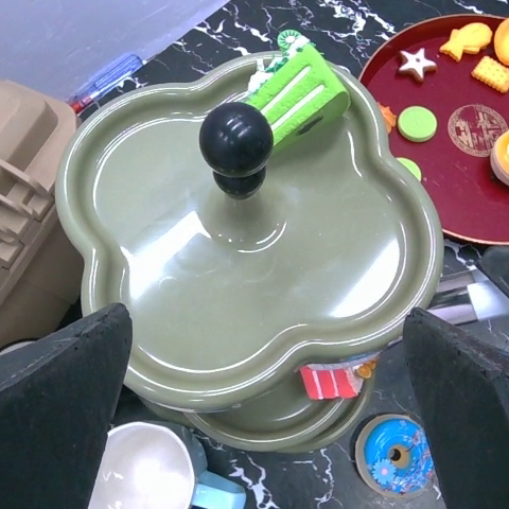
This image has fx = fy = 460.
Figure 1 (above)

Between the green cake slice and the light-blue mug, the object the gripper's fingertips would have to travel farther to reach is the light-blue mug.
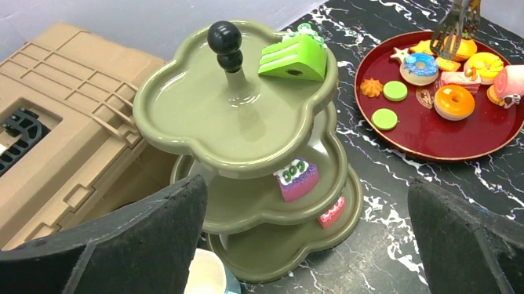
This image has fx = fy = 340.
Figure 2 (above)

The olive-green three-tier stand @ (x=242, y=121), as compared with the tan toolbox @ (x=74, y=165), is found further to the right in the image.
